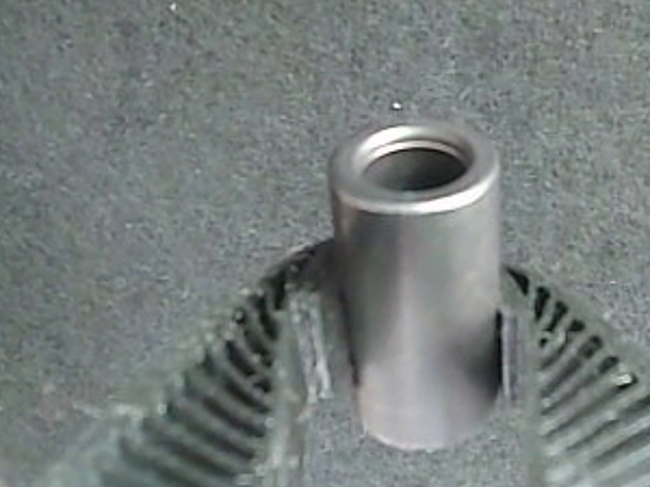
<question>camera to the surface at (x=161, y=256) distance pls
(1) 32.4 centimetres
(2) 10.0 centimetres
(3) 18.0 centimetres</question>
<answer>3</answer>
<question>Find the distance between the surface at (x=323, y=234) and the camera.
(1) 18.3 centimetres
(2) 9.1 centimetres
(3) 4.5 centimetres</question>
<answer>1</answer>
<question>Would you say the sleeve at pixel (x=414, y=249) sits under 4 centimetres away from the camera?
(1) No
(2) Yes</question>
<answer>1</answer>
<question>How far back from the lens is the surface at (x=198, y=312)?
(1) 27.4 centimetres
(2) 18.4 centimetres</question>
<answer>2</answer>
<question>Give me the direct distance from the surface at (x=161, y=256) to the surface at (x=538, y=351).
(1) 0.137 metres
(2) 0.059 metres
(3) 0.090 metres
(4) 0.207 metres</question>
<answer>3</answer>
